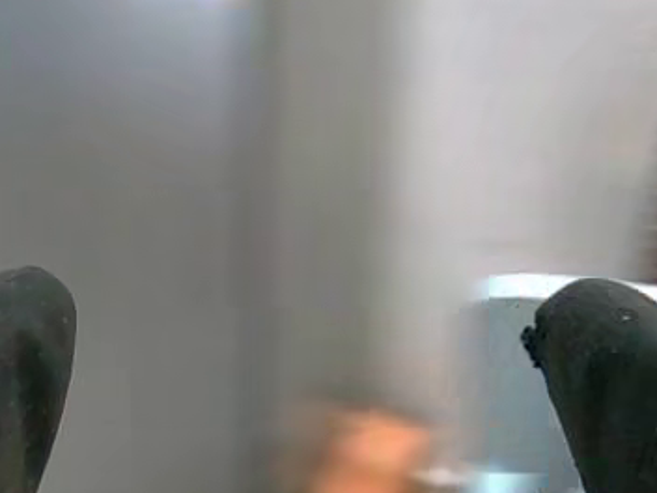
Input: Find the depth of point (415, 452). Use mm. A rough figure will do.
Output: 1026 mm
Input: Tell me which of point (587, 327) and point (377, 182) sits nearer to the lens.
Output: point (587, 327)
Input: Please tell me the depth of point (538, 329) as seen from the camera. Use mm. A rough figure will do.
Output: 105 mm
Input: Depth-wise, which is further back, point (404, 432) or point (618, 323)?
Output: point (404, 432)
Input: Please tell me the depth of point (379, 331) as seen from the camera. Use mm. A rough figure will do.
Output: 1057 mm
